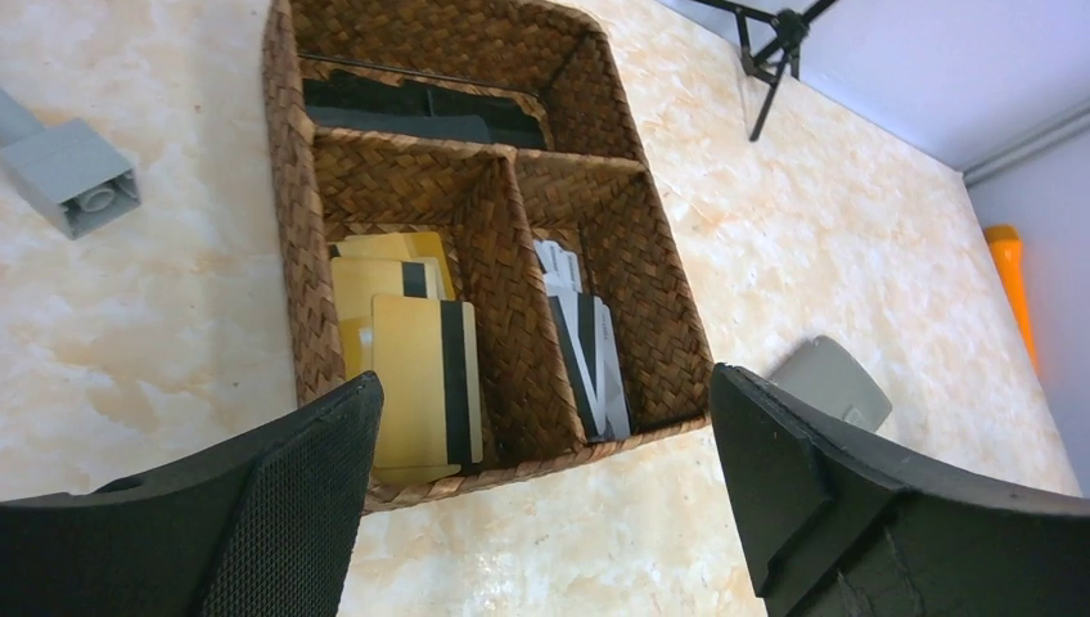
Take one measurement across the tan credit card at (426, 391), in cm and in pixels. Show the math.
True size ≈ 8.4 cm
Edge pixels: (425, 300), (428, 466)
Apparent size = √((428 − 425)² + (466 − 300)²) = 166 px
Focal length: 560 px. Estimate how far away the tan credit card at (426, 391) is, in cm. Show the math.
Distance from the camera = focal length × true size ÷ apparent size = 560 × 8.4 ÷ 166 = 28.3 cm
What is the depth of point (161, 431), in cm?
22.8
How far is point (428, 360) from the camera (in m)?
0.280
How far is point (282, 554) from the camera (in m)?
0.091
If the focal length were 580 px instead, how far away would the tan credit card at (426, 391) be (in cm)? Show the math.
Distance from the camera = focal length × true size ÷ apparent size = 580 × 8.4 ÷ 166 = 29.3 cm
